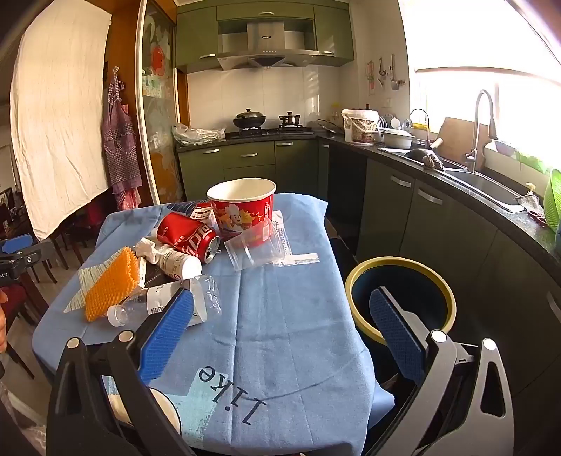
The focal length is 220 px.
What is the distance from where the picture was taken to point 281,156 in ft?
6.13

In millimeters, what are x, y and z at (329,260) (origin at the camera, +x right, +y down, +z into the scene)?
(92, 52, 374)

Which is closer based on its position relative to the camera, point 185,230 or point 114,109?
point 185,230

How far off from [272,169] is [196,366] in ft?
6.08

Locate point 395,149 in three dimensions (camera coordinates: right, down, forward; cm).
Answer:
(66.5, -45.8, 103.1)

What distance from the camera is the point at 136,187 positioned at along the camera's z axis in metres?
1.31

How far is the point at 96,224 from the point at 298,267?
5.694ft

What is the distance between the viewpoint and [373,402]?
0.16m

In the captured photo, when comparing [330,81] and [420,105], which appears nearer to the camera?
[420,105]

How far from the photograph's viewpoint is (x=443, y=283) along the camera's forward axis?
339 mm

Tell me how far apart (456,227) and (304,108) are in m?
2.14

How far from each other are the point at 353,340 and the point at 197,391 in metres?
0.19

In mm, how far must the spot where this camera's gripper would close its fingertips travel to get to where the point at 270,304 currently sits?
180

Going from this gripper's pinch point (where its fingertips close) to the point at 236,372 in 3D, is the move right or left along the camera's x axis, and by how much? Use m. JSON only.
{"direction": "left", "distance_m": 0.048}

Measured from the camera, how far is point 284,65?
1853 millimetres

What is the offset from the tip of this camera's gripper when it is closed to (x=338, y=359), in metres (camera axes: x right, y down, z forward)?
(0.069, 0.111, 0.083)

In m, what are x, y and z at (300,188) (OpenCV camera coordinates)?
(0.219, -0.405, 2.040)

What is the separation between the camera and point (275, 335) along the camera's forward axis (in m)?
0.25

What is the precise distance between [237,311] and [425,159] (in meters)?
0.84

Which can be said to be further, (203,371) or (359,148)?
(359,148)

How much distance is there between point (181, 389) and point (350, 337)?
21.2cm

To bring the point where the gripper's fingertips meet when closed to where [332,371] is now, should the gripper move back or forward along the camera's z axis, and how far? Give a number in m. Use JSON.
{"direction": "forward", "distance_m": 0.069}

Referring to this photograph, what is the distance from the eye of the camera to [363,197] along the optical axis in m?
1.16

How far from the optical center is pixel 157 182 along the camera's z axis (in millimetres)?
1383

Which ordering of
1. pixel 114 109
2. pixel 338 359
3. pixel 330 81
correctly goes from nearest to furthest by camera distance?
pixel 338 359
pixel 114 109
pixel 330 81

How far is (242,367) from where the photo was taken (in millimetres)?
210

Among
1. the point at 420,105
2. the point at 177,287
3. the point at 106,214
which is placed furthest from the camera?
the point at 106,214
